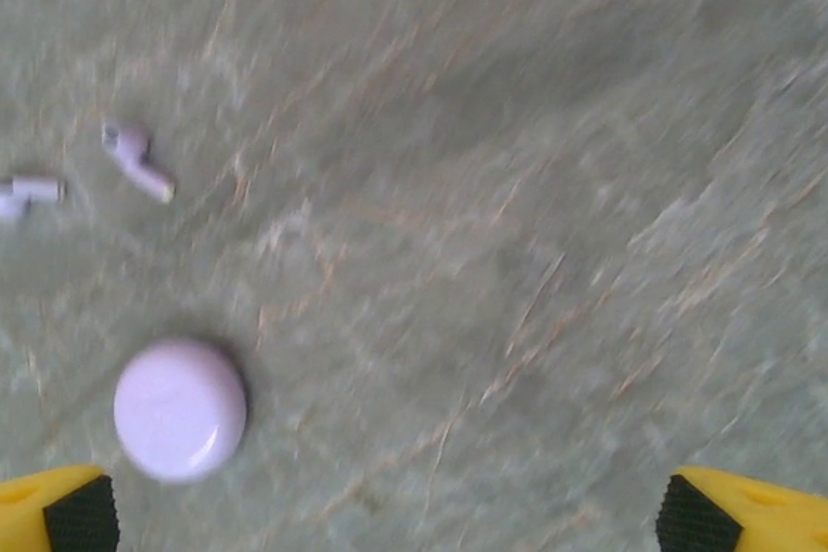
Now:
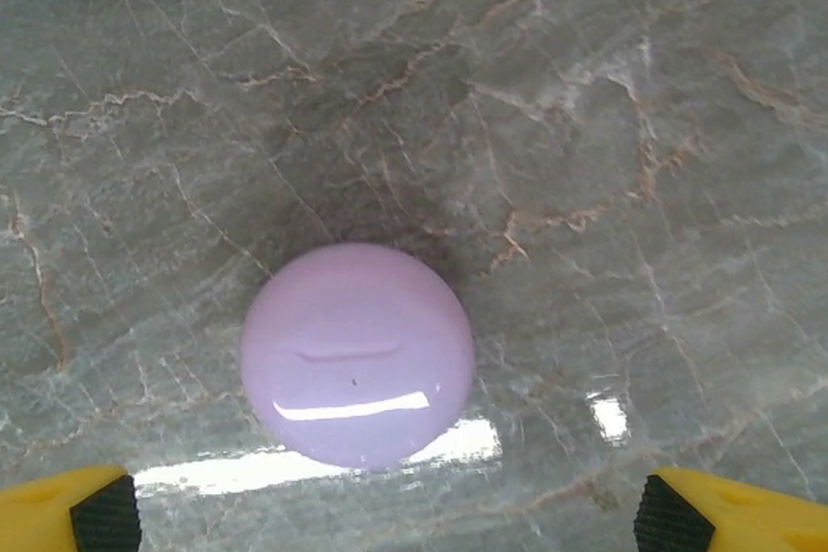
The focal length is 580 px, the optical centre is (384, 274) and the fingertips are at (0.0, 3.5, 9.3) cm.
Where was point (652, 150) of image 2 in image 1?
[325, 259]
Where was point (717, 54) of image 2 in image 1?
[344, 199]
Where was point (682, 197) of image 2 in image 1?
[352, 282]
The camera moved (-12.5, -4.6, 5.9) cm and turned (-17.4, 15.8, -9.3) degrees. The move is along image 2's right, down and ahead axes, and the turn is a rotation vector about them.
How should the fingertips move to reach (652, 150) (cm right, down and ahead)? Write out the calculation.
In image 1: (325, 259)
Lens distortion: small
With the camera's turn undone = (325, 259) rotated by (17.4, -15.8, 9.3) degrees = (164, 42)
Shift in x = 164 - 652 = -488 px
Pixels from centre = 164 - 384 = -220 px
Depth = (focal length × move right - pixels from centre × move ahead) / shift = (580 × (-12.5) - (-220) × 5.9) / (-488) = (-7250 - (-1298)) / (-488) = -5952 / (-488) = 12.2 cm
Right of the camera = (x - centre x) × depth / focal length = (652 - 384) × 12.2 / 580 = 5.6 cm
Down from the camera = (y - centre y) × depth / focal length = (150 - 274) × 12.2 / 580 = -2.6 cm
Offset = (right, down, depth) - fingertips = (5.6, -2.6, 12.2) - (0.0, 3.5, 9.3) = (5.6, -6.1, 2.9) cm
Is that point where the fingertips would close? no
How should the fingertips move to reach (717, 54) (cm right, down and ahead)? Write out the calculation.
In image 1: (344, 199)
Lens distortion: small
With the camera's turn undone = (344, 199) rotated by (17.4, -15.8, 9.3) degrees = (194, -26)
Shift in x = 194 - 717 = -523 px
Pixels from centre = 194 - 384 = -190 px
Depth = (focal length × move right - pixels from centre × move ahead) / shift = (580 × (-12.5) - (-190) × 5.9) / (-523) = (-7250 - (-1121)) / (-523) = -6129 / (-523) = 11.7 cm
Right of the camera = (x - centre x) × depth / focal length = (717 - 384) × 11.7 / 580 = 6.7 cm
Down from the camera = (y - centre y) × depth / focal length = (54 - 274) × 11.7 / 580 = -4.4 cm
Offset = (right, down, depth) - fingertips = (6.7, -4.4, 11.7) - (0.0, 3.5, 9.3) = (6.7, -7.9, 2.4) cm
Is that point where the fingertips would close? no
